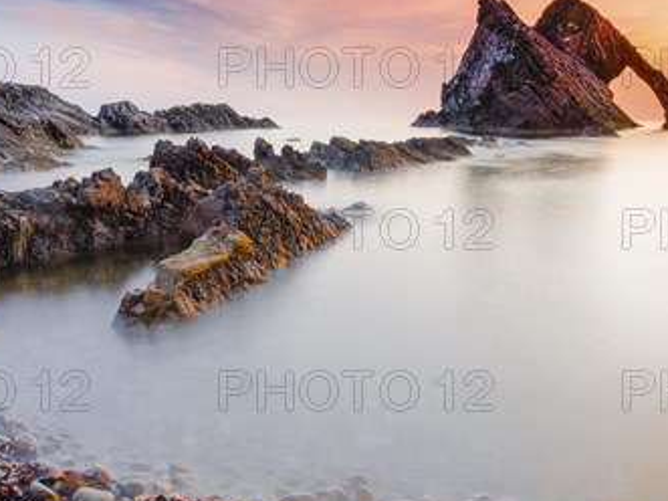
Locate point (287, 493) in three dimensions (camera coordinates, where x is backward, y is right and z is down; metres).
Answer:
(-4.02, -0.29, 1.62)

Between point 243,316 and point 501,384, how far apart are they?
344 centimetres

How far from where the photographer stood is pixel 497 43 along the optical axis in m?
76.8

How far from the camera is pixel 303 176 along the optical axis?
22333mm

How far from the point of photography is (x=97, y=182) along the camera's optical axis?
11.0m

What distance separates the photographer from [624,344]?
252 inches

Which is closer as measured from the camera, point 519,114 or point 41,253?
point 41,253

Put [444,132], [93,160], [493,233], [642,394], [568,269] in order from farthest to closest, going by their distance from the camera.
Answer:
[444,132]
[93,160]
[493,233]
[568,269]
[642,394]

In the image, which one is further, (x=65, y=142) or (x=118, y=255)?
(x=65, y=142)

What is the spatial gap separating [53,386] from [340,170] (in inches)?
796

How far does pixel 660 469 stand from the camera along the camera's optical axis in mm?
4003

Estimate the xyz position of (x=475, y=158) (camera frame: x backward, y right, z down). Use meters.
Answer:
(-34.36, 8.25, -5.28)

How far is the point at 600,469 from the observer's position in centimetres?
406

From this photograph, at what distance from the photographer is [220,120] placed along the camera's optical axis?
73.3m

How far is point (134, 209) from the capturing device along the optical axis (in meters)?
11.4

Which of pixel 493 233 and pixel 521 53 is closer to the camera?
pixel 493 233

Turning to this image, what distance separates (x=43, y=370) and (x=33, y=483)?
2.42 metres

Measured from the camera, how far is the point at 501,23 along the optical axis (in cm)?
7676

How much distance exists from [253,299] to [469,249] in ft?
16.5

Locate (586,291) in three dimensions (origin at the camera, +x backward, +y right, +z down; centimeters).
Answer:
(-852, 375, 61)

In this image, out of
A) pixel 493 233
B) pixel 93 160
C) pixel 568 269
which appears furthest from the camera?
pixel 93 160

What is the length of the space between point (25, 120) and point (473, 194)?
23.4 meters

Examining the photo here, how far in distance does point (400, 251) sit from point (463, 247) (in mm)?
1441
